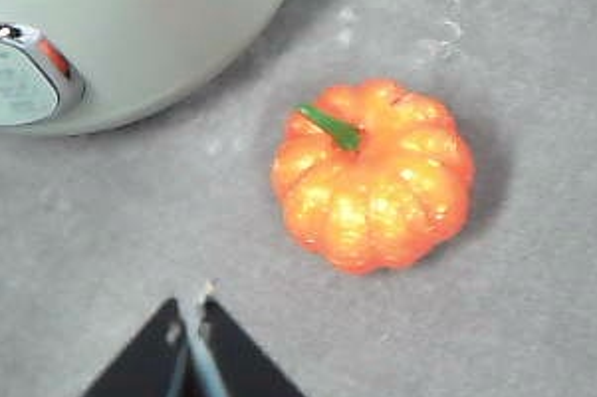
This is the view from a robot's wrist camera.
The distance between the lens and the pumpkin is 36.3 centimetres.
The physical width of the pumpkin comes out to 8.1 centimetres.
